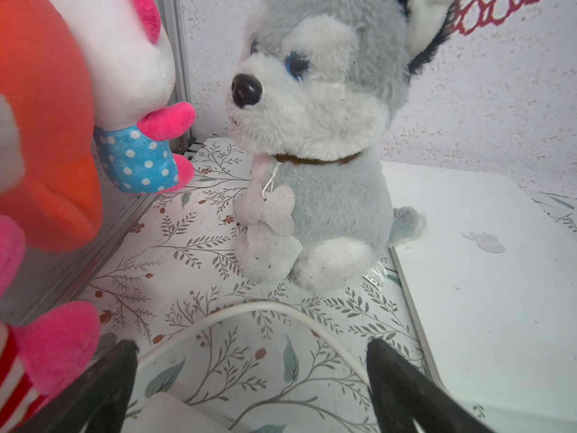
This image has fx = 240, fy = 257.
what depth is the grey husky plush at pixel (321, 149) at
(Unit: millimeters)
about 154 mm
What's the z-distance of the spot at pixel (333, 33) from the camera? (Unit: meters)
about 0.121 m
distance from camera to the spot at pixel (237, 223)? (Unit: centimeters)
about 28.3 cm
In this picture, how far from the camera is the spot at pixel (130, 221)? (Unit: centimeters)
about 26.2 cm
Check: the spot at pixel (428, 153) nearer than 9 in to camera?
no
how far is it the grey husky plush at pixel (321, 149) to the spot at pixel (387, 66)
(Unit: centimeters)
about 5.1 cm
